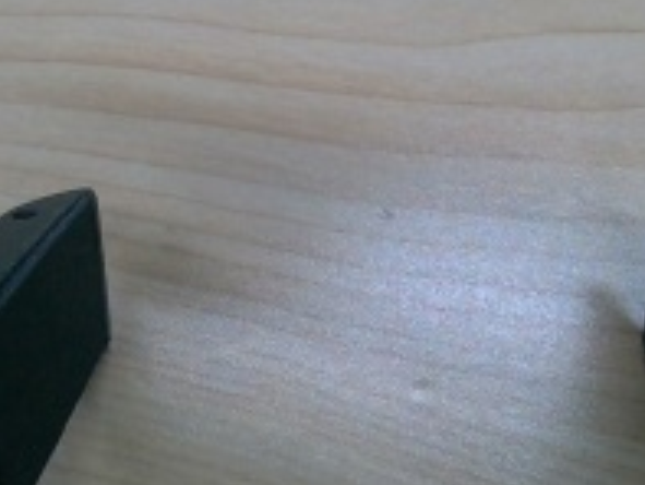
So how far is the spot at pixel 315,414 from the spot at pixel 230,70, in m? A rough figure will do. Number only.
=> 0.06
Distance from camera to the spot at pixel 518,21: does it exceed 0.3 metres? Return a boolean.
=> False
Pick the farther one: the spot at pixel 175,440 or the spot at pixel 34,476.
=> spot at pixel 175,440
The spot at pixel 518,21 is how far from the spot at pixel 57,204, in m? A rough figure will do. Number only.
=> 0.09
Range to the spot at pixel 270,191, in m? A rough figure will do. Number only.
=> 0.11
From this vantage point, how far off is the spot at pixel 315,414, in m? A rough figure will do. Number only.
=> 0.10
